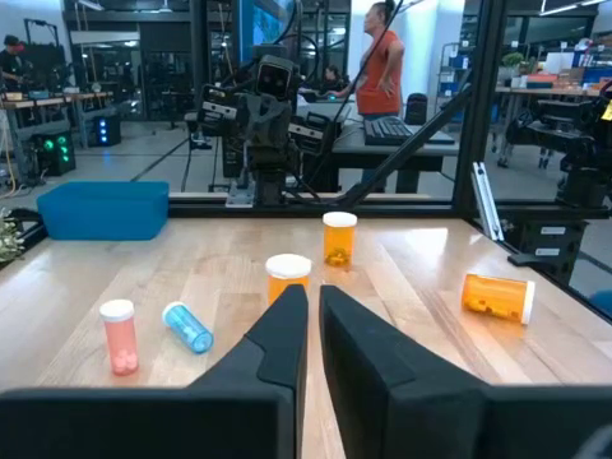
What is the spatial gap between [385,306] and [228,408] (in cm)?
45.5

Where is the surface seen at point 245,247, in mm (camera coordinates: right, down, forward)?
(-93, 28, 622)

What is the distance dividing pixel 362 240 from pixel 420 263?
10.9 cm

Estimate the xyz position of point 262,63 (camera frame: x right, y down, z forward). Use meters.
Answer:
(-0.061, -0.229, 0.566)

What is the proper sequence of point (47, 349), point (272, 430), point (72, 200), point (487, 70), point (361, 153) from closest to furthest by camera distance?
point (272, 430), point (47, 349), point (72, 200), point (487, 70), point (361, 153)

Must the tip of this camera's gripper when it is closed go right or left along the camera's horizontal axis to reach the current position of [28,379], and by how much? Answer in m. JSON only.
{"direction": "left", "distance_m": 0.237}

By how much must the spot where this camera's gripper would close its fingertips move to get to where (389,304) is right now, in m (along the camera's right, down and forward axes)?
(0.093, 0.066, 0.371)

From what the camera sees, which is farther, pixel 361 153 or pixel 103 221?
pixel 361 153

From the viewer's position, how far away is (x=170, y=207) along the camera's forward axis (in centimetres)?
74.0

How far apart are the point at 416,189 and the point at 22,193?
393.3 cm

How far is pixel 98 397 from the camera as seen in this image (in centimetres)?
3.4

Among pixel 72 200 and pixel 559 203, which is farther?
pixel 559 203

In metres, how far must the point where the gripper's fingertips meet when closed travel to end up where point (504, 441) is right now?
0.07

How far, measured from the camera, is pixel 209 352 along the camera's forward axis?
14.88 inches

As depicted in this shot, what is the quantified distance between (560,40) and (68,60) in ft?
16.50

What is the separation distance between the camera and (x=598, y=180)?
78.9cm

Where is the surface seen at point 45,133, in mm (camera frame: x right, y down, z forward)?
(-2556, -945, 3849)

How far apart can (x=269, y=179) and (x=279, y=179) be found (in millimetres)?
19

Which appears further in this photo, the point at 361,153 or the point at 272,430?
the point at 361,153

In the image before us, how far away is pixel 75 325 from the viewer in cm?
40.8

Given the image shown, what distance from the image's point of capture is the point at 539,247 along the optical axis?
2.658 ft

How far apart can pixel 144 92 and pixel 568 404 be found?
15.700 feet

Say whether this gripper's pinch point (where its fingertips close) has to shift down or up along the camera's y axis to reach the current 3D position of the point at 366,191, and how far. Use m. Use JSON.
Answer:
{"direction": "up", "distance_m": 0.089}

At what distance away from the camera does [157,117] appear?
4.34 metres

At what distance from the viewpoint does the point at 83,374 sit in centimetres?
34.0

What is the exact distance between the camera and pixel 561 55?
13.929ft

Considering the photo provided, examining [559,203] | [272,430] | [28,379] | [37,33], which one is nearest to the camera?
[272,430]
